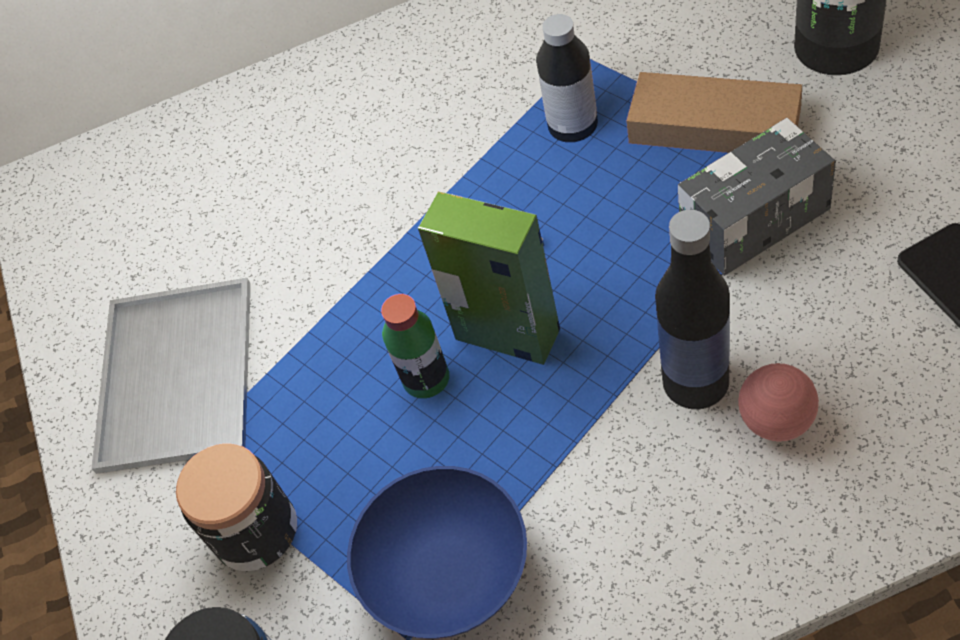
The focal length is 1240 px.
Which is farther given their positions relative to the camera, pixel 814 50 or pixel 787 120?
pixel 814 50

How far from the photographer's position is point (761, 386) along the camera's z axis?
40.67 inches

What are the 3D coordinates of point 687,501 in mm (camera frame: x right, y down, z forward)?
(177, 155, 1056)

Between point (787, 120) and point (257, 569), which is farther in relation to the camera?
point (787, 120)

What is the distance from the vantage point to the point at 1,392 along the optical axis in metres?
2.409

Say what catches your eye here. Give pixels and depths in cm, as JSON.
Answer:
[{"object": "jar", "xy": [236, 507], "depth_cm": 100.7}, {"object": "box", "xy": [760, 193], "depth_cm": 112.7}]

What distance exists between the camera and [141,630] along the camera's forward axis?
107.4cm

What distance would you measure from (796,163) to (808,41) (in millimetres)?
199

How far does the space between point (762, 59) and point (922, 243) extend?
0.947 ft

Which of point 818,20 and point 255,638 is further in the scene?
point 818,20

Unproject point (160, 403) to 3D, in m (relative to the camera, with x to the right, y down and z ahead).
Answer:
(-0.309, 0.081, 1.196)

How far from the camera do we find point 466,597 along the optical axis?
103.4 centimetres

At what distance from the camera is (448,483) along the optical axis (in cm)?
106.4

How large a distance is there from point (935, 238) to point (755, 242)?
0.166 metres

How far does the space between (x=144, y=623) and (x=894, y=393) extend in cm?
68.4

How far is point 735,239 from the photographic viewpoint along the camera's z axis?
1135 millimetres

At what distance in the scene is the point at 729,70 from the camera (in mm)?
1317

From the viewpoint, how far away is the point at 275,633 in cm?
105.2
